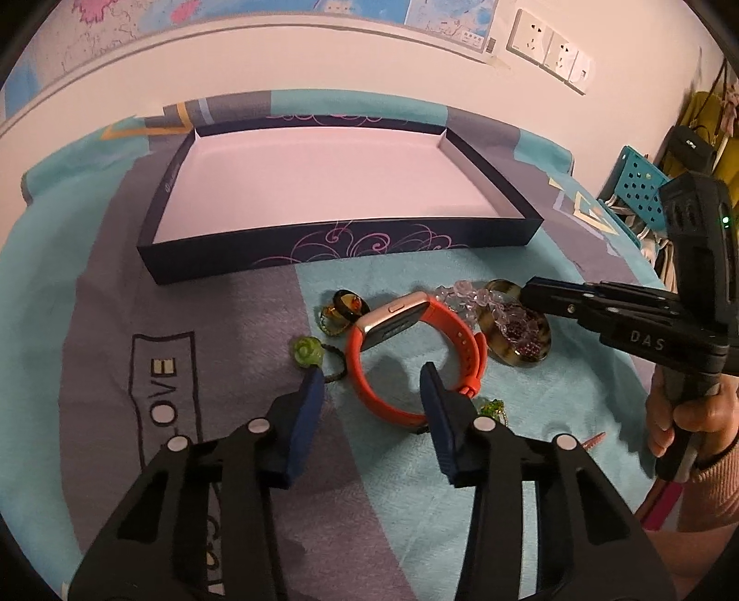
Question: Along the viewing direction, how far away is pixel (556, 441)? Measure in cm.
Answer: 6.1 centimetres

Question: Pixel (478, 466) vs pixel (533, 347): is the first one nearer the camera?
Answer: yes

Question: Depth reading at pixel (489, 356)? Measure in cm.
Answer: 15.4 centimetres

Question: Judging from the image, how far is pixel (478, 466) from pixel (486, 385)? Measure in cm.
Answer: 8.9 centimetres

